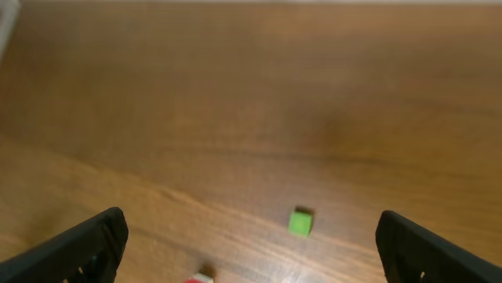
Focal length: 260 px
Query: How wide does the green cube measure? Tell me briefly.
Result: Just about 0.03 m.
Query: How far is the green cube from where the picture was taken? Tell me briefly.
Result: I'd say 0.33 m.
